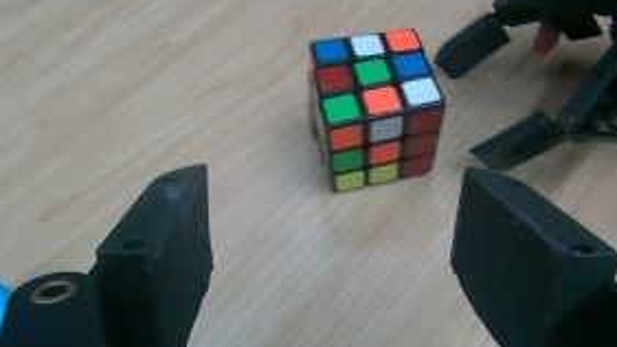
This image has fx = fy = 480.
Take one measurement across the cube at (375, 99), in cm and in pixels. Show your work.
True size ~ 7.6 cm
Opposite edges: (363, 35), (392, 180)
Size in pixels = sqrt((392 - 363)**2 + (180 - 35)**2) = 148 px
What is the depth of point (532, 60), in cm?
30.1
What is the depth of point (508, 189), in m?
0.090
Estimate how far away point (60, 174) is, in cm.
28.4
